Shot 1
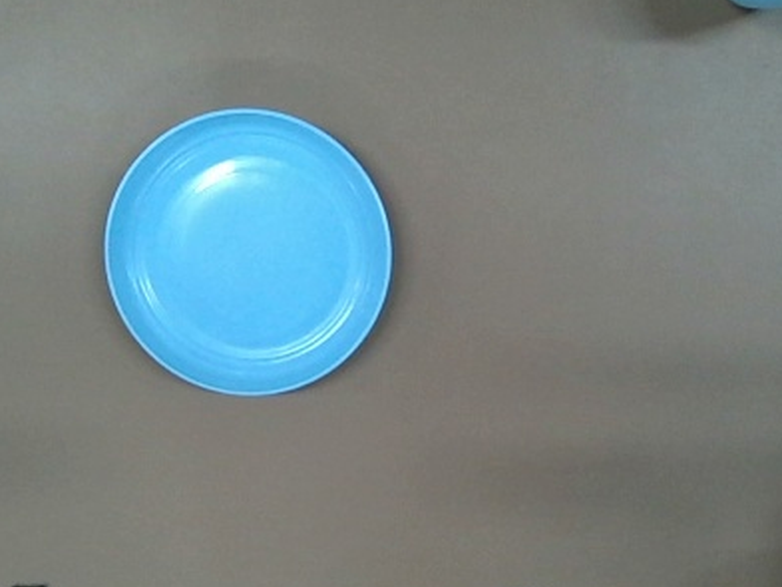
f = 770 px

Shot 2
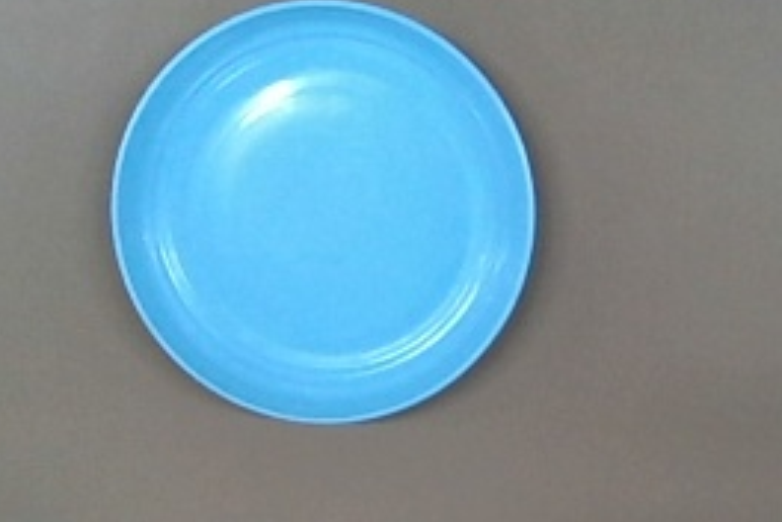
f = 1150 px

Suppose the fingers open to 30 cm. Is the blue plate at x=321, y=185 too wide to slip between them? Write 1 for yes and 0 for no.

0

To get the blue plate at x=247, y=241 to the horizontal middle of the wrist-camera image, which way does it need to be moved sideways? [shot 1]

right

